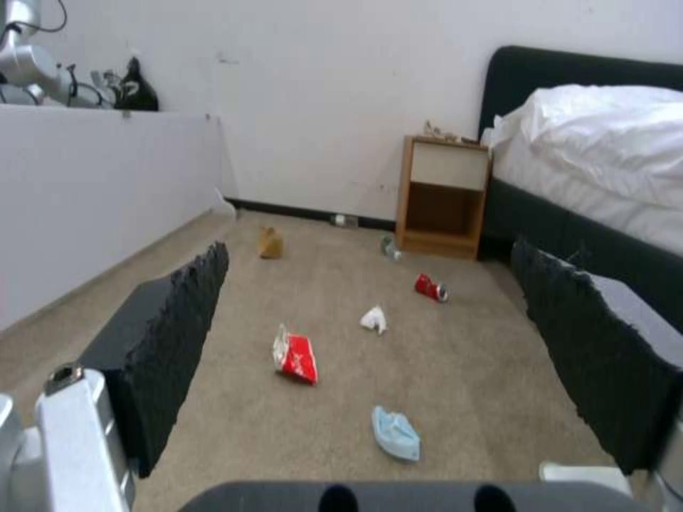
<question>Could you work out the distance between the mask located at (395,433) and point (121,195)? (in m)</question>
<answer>~1.12 m.</answer>
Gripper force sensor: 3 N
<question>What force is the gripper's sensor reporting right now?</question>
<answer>The gripper's force sensor reads 3 N.</answer>
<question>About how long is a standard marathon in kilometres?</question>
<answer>A standard marathon is about 42.2 kilometres long.</answer>
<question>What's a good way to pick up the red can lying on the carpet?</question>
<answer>Grip it gently around the middle so it doesn't crush, and keep it level in case any liquid is left inside.</answer>
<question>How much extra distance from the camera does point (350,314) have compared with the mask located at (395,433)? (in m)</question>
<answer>~0.48 m.</answer>
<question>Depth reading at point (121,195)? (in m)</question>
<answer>~1.21 m.</answer>
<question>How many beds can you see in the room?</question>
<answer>There is one bed, on the right side.</answer>
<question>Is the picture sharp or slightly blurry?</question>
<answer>Blurry</answer>
